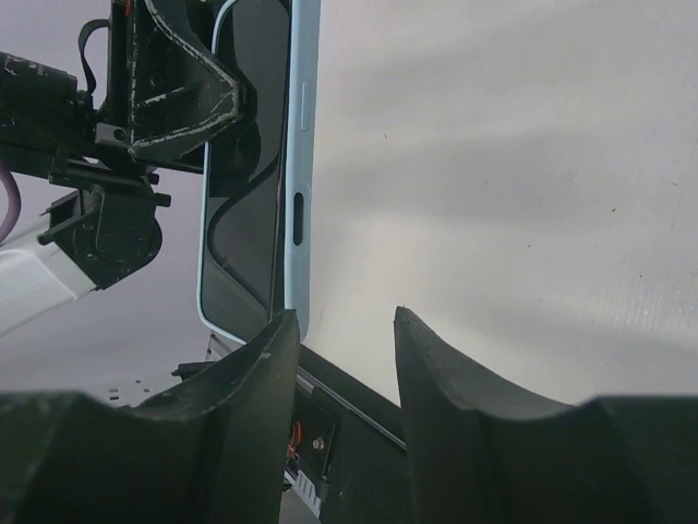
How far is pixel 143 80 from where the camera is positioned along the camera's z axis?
0.218 meters

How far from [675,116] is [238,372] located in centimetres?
31.0

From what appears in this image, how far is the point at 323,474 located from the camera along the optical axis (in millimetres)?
474

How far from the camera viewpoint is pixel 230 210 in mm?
187

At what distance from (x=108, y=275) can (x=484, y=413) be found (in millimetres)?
326

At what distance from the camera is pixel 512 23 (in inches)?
14.62

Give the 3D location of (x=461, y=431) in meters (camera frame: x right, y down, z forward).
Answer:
(0.016, 0.023, 0.060)

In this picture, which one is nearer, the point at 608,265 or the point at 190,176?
the point at 608,265

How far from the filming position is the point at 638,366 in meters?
0.261

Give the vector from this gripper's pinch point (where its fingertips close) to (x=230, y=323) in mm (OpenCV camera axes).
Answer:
(-50, 7, 35)

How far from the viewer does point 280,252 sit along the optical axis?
0.522ft

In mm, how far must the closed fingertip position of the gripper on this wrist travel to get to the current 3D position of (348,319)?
341

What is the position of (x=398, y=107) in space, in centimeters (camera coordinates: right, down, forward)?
(5.4, -17.9, 47.4)

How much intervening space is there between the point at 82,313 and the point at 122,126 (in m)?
0.548

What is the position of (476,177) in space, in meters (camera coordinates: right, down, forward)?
(0.112, -0.080, 0.378)

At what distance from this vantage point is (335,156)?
559 millimetres

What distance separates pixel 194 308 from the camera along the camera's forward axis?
778 millimetres

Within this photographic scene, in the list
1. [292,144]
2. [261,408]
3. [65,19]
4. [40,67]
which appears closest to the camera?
[261,408]

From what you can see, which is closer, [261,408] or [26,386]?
[261,408]

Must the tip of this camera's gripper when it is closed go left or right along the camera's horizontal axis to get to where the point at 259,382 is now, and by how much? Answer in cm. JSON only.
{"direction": "left", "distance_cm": 1.7}

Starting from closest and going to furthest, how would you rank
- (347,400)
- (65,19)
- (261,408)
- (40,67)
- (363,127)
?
1. (261,408)
2. (40,67)
3. (347,400)
4. (363,127)
5. (65,19)

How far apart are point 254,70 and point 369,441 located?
1.204ft

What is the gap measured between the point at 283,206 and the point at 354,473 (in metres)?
0.366

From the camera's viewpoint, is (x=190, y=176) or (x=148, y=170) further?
(x=190, y=176)

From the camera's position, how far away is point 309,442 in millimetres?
502

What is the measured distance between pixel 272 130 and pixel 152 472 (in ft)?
0.459

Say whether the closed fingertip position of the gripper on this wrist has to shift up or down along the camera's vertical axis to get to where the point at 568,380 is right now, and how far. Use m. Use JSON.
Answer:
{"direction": "down", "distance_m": 0.060}
